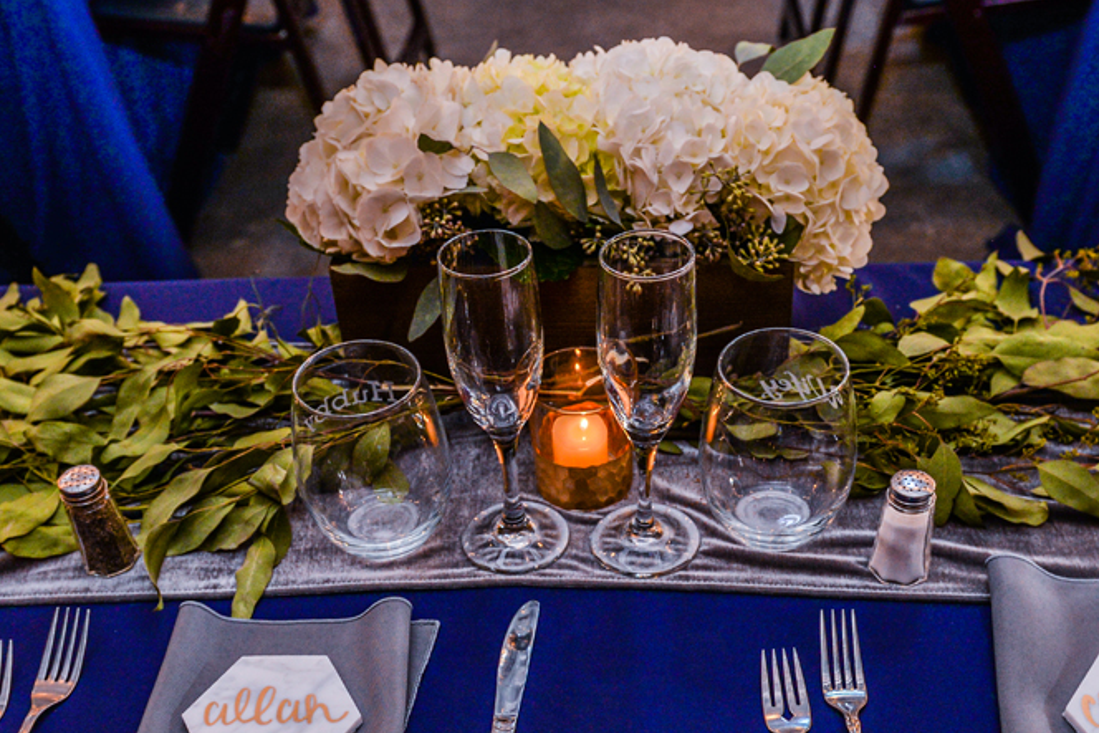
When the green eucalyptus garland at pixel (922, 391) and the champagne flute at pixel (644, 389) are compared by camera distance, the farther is the green eucalyptus garland.
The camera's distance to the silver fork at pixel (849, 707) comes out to 87 centimeters.
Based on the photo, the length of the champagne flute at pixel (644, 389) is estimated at 21 centimeters.
